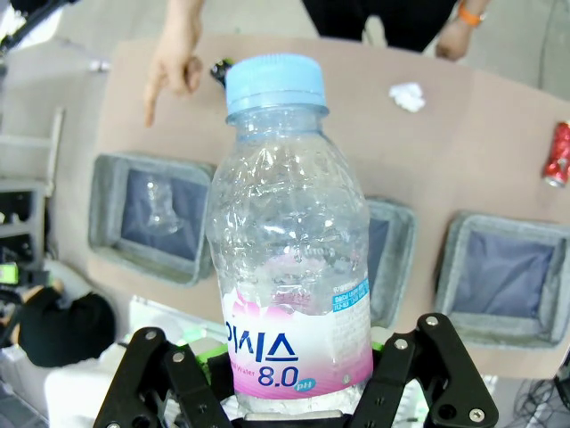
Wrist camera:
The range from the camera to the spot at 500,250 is 51.6 centimeters.
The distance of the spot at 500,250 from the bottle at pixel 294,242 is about 58.9 centimeters.
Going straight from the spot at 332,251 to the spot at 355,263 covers 1.0 centimeters.
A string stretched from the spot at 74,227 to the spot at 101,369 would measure 161.4 centimeters.
